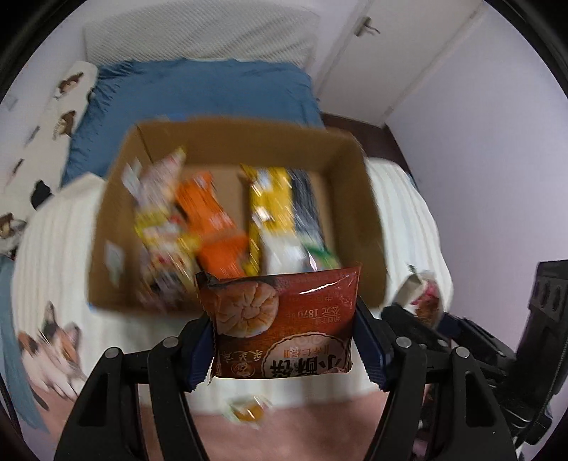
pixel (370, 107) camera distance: 168.4 centimeters
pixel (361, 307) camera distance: 9.6 centimeters
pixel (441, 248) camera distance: 147.5 centimeters
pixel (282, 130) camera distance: 28.8 centimeters
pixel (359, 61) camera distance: 118.0 centimeters
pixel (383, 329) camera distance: 8.0 centimeters
